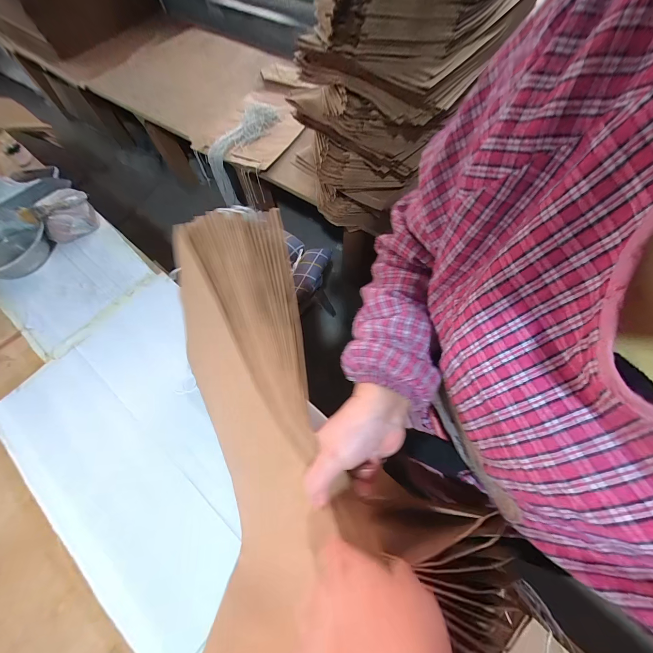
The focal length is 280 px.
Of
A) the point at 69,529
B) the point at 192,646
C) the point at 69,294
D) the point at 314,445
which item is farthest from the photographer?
the point at 69,294

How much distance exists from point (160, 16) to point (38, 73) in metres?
1.089

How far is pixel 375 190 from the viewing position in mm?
899

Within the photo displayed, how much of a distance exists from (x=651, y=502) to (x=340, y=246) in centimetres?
160.5

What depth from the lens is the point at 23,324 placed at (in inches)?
29.23

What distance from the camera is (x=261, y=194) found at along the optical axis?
1.260 m

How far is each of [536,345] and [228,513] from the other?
630mm

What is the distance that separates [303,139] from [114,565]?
1.434m

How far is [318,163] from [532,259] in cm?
88.5

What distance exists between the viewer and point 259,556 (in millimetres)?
367

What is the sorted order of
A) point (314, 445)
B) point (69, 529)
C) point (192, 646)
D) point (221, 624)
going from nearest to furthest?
point (314, 445)
point (221, 624)
point (192, 646)
point (69, 529)

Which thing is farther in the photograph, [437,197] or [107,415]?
[107,415]

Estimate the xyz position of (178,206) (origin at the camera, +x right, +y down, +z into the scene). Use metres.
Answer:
(-0.747, -0.606, 1.422)

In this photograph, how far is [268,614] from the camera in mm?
280

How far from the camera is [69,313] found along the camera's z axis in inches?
30.07

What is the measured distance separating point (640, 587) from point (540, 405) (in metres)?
0.101

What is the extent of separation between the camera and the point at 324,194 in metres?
1.006

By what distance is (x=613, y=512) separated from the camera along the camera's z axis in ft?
0.447

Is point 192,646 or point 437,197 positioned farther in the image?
point 192,646

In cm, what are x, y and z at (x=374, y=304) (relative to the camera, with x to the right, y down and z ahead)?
(4.9, -2.2, 28.9)

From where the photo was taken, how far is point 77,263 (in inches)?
32.13

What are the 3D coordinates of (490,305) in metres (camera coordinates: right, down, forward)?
(0.105, -0.013, 0.180)
